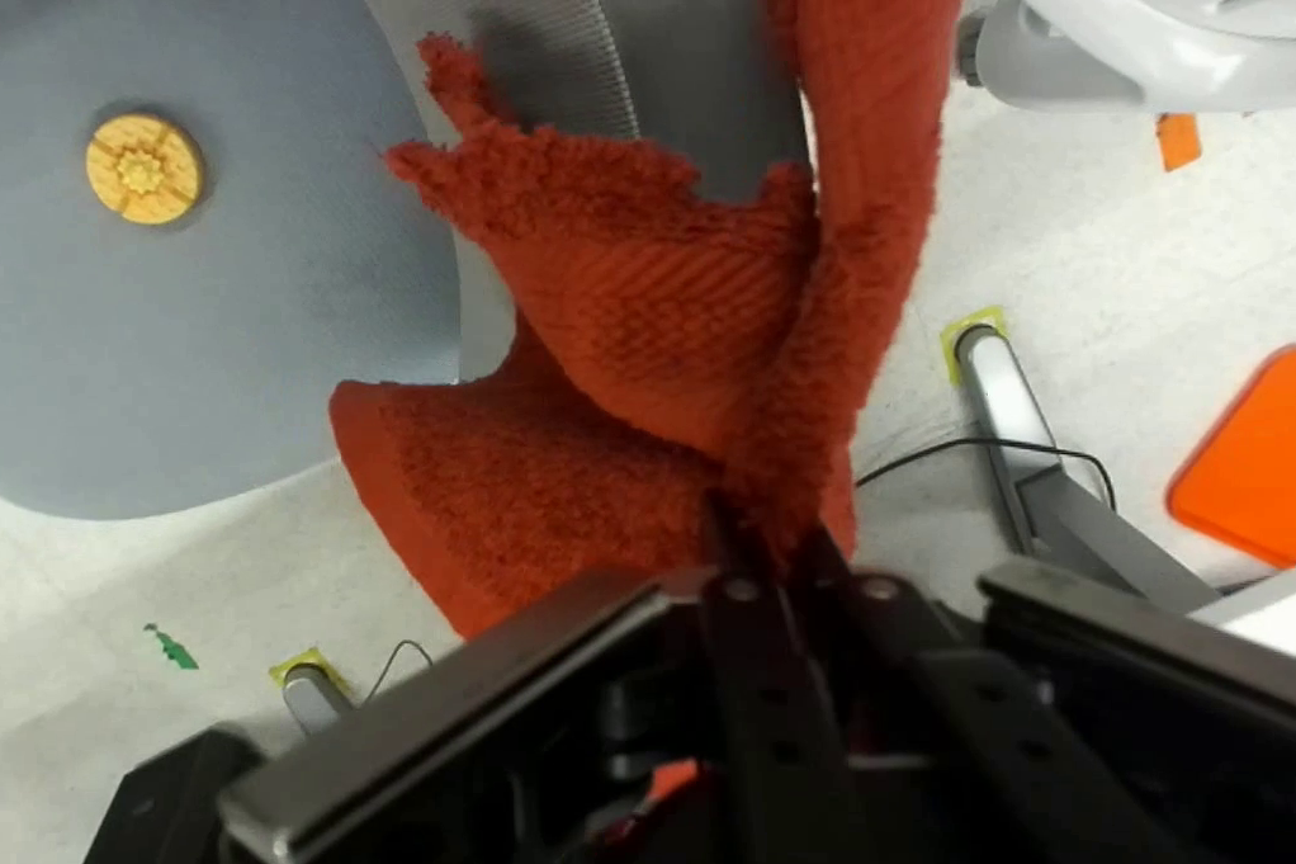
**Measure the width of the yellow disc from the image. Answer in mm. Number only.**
76

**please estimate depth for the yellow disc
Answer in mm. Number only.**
638

